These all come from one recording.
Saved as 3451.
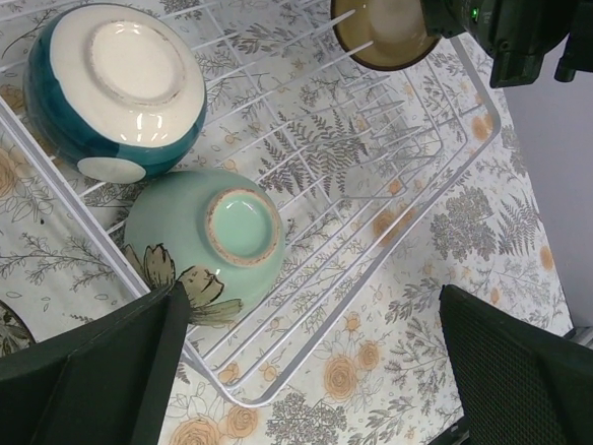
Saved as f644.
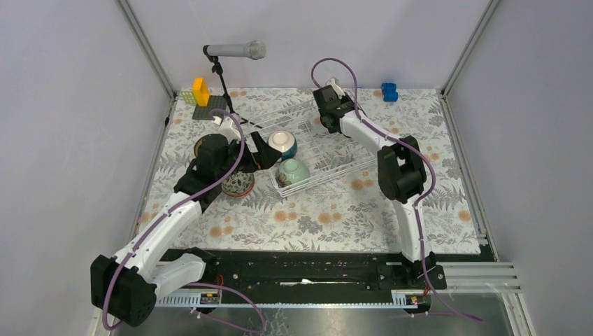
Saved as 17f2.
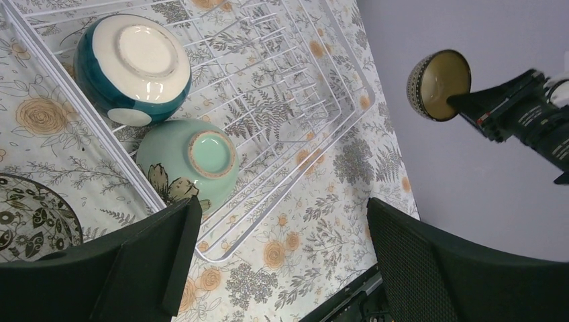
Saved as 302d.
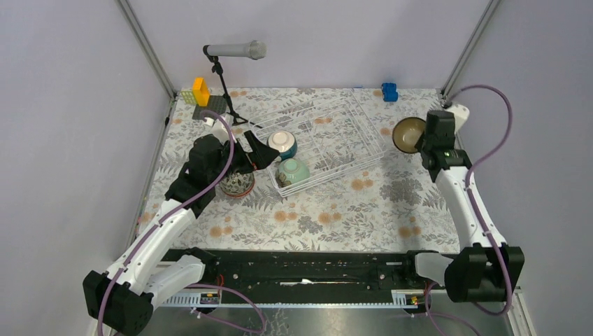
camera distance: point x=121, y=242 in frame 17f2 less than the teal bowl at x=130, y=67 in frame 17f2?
Yes
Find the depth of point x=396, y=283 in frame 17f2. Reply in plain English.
Maybe 0.108 m.
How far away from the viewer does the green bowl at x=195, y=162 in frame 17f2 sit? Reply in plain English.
It's about 0.291 m away.
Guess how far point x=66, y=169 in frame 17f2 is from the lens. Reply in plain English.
Around 0.289 m.
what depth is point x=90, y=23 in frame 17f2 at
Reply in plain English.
0.333 m from the camera.
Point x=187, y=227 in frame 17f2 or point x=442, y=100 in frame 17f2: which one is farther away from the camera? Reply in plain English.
Point x=442, y=100 in frame 17f2 is the more distant one.
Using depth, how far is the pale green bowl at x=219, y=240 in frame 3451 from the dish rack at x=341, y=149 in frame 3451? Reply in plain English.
approx 0.237 m
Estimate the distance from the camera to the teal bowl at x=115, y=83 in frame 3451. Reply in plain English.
I'd estimate 0.257 m.
